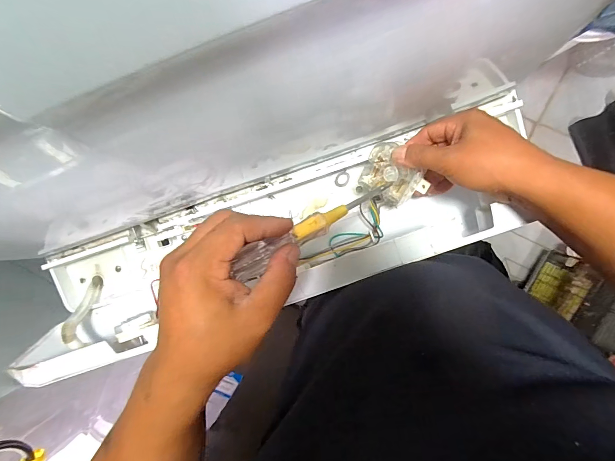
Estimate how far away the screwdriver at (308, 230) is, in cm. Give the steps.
Opposite edges: (243, 282), (388, 183)
Physical size across the line of sight ~ 15.3 cm
Apparent size = sqrt((388 - 243)**2 + (282 - 183)**2) = 176 px
Focal length ~ 320 px
Depth = focal length * physical size / apparent size = 320 * 15.3 / 176 = 27.8 cm
